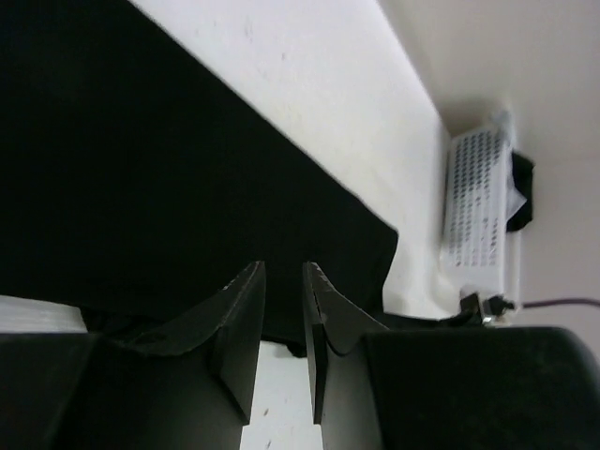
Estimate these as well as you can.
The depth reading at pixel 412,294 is 21.4 inches.
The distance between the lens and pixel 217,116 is 9.8 inches.
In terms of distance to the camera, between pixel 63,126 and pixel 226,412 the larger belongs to pixel 63,126.
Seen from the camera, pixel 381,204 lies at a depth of 18.1 inches.
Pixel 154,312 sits 8.1 inches from the camera.
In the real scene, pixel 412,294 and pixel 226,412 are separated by 19.7 inches, point to point.
